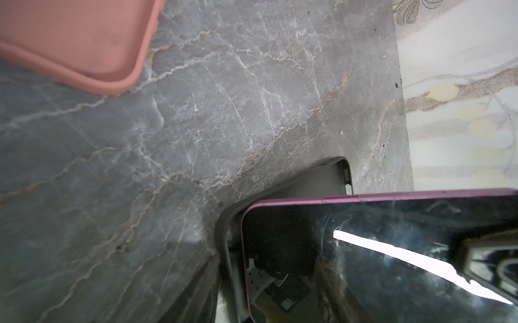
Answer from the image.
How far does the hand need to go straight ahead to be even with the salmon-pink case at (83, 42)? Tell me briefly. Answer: About 1.8 centimeters, forward only.
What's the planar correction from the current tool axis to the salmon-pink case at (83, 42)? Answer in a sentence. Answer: It's 6.7 centimeters to the left and 9.4 centimeters up.
